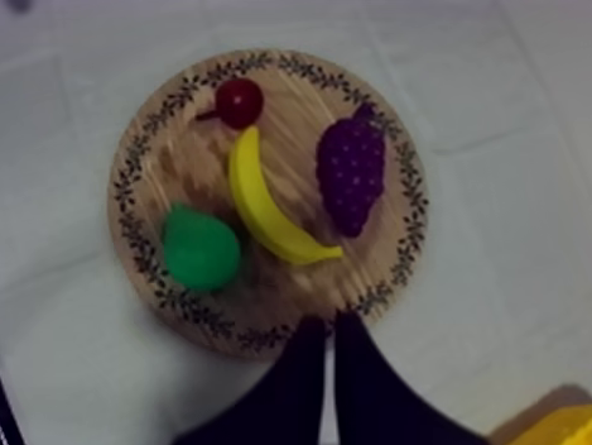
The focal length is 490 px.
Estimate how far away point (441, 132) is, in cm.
51.3
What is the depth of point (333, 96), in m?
0.484
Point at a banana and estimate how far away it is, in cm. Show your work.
Location: (265, 202)
Opposite edges: (232, 149), (311, 263)
Apparent size = sqrt((311 - 232)^2 + (263 - 149)^2) = 139 px
Actual size ≈ 12.4 cm
Depth = focal length * actual size / apparent size = 490 * 12.4 / 139 = 43.7 cm
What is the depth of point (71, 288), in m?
0.390
